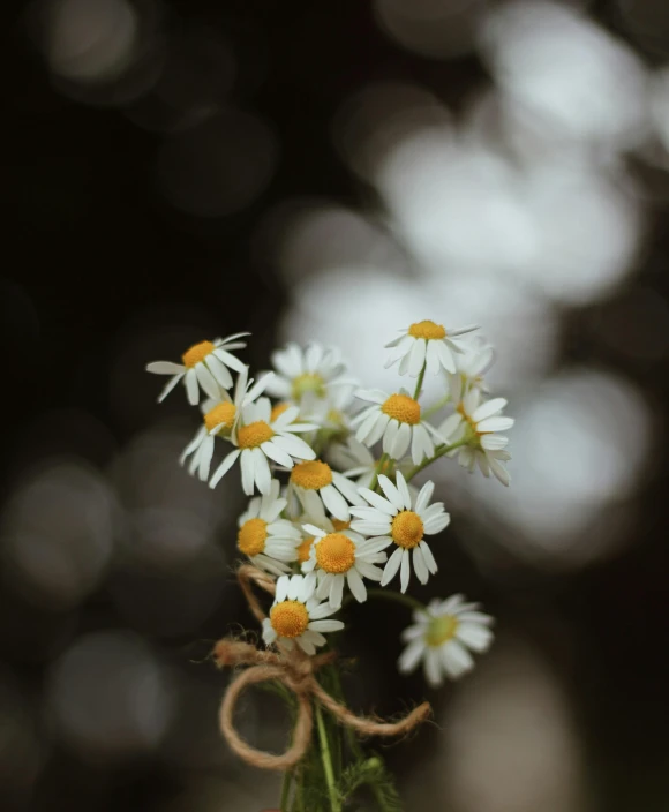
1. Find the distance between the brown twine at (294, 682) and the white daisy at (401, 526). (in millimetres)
44 mm.
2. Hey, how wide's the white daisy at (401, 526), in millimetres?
25 mm.
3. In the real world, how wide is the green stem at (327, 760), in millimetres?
2 mm.
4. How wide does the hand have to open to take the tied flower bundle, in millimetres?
73 mm.
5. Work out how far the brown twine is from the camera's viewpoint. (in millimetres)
244 mm.
